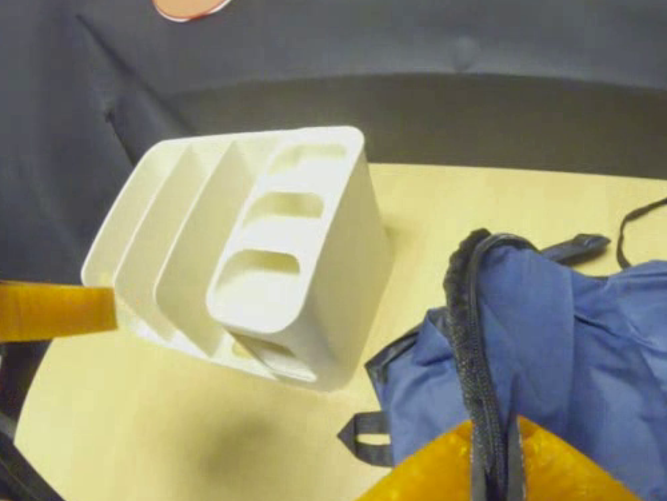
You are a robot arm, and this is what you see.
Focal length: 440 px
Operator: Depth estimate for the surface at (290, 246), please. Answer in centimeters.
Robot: 43.1 centimeters
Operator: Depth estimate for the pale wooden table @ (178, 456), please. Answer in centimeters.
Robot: 48.4 centimeters
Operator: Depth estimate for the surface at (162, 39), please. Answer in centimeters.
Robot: 79.2 centimeters
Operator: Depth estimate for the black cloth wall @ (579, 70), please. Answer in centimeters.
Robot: 45.9 centimeters
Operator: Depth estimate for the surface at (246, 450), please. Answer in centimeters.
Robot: 45.5 centimeters
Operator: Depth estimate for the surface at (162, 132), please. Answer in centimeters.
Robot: 104.3 centimeters
